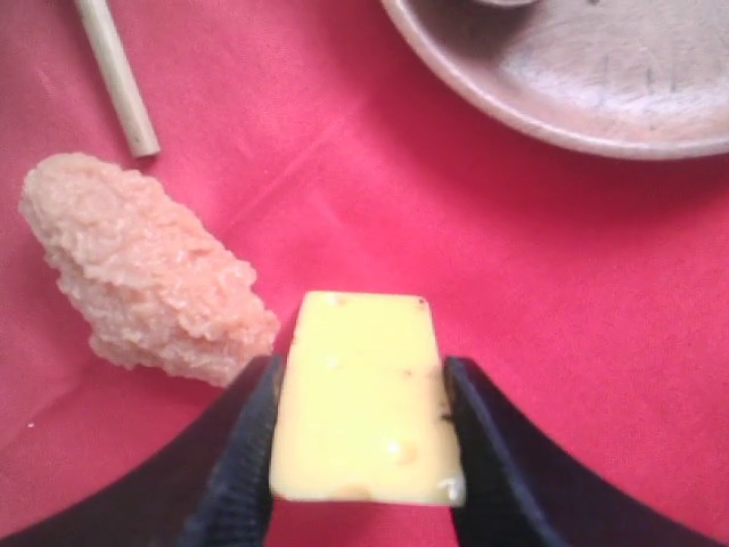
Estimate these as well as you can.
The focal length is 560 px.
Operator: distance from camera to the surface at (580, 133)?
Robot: ~0.133 metres
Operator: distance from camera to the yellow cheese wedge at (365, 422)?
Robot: ~0.103 metres
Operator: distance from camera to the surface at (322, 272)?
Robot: ~0.149 metres
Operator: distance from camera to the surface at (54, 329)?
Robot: ~0.154 metres
